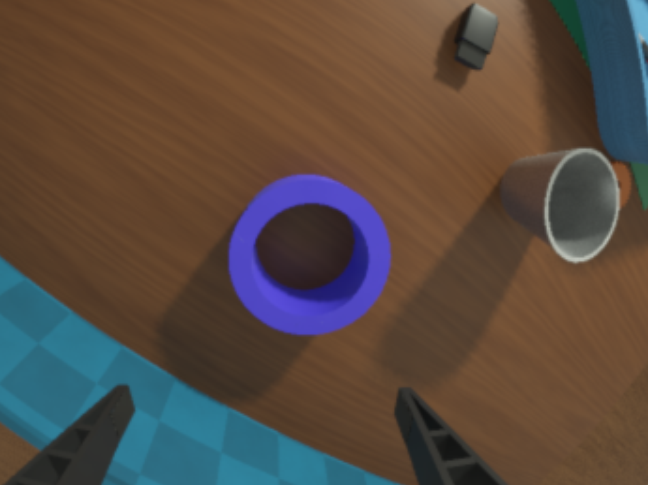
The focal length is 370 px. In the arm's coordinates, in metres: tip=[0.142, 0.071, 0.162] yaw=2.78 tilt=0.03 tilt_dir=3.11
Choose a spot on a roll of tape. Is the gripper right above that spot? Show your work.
Roll of tape: at (329, 297)
Where the gripper would land: (269, 262)
Offset right in the image ≈ 0.044 m
Offset up in the image ≈ -0.020 m
Image right, in the arm's axes = (cos(yaw), sin(yaw)) = (cos(2.78), sin(2.78)) = (-0.935, 0.354)
Image up, in the arm's axes = (-sin(yaw), cos(yaw)) = (-0.354, -0.935)
Move = offset right * image right + offset up * image up = 0.044 * (-0.935, 0.354) + (-0.020) * (-0.354, -0.935) = (-0.034, 0.034) m
Target = tip + move = (0.142, 0.071) + (-0.034, 0.034) = (0.108, 0.105) m
Length of the move = sqrt((-0.034)^2 + 0.034^2) = 0.048 m
Lined up (within 0.02 m)? 0.048 >= 0.02, so no
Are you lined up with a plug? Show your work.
Plug: at (476, 36)
Where the gripper would land: (269, 262)
Offset right in the image ≈ 0.152 m
Offset up in the image ≈ 0.185 m
Image right, in the arm's axes = (cos(yaw), sin(yaw)) = (cos(2.78), sin(2.78)) = (-0.935, 0.354)
Image up, in the arm's axes = (-sin(yaw), cos(yaw)) = (-0.354, -0.935)
Move = offset right * image right + offset up * image up = 0.152 * (-0.935, 0.354) + 0.185 * (-0.354, -0.935) = (-0.208, -0.119) m
Target = tip + move = (0.142, 0.071) + (-0.208, -0.119) = (-0.066, -0.048) m
Length of the move = sqrt((-0.208)^2 + (-0.119)^2) = 0.240 m
Lined up (within 0.02 m)? 0.240 >= 0.02, so no
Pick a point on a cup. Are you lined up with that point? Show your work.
Cup: at (570, 202)
Where the gripper would land: (269, 262)
Offset right in the image ≈ 0.249 m
Offset up in the image ≈ 0.064 m
Image right, in the arm's axes = (cos(yaw), sin(yaw)) = (cos(2.78), sin(2.78)) = (-0.935, 0.354)
Image up, in the arm's axes = (-sin(yaw), cos(yaw)) = (-0.354, -0.935)
Move = offset right * image right + offset up * image up = 0.249 * (-0.935, 0.354) + 0.064 * (-0.354, -0.935) = (-0.255, 0.028) m
Target = tip + move = (0.142, 0.071) + (-0.255, 0.028) = (-0.113, 0.099) m
Length of the move = sqrt((-0.255)^2 + 0.028^2) = 0.257 m
Lined up (within 0.02 m)? 0.257 >= 0.02, so no
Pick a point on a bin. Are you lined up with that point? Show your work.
Bin: at (624, 49)
Where the gripper would land: (269, 262)
Offset right in the image ≈ 0.292 m
Offset up in the image ≈ 0.209 m
Image right, in the arm's axes = (cos(yaw), sin(yaw)) = (cos(2.78), sin(2.78)) = (-0.935, 0.354)
Image up, in the arm's axes = (-sin(yaw), cos(yaw)) = (-0.354, -0.935)
Move = offset right * image right + offset up * image up = 0.292 * (-0.935, 0.354) + 0.209 * (-0.354, -0.935) = (-0.347, -0.092) m
Target = tip + move = (0.142, 0.071) + (-0.347, -0.092) = (-0.205, -0.021) m
Length of the move = sqrt((-0.347)^2 + (-0.092)^2) = 0.359 m
Lined up (within 0.02 m)? 0.359 >= 0.02, so no
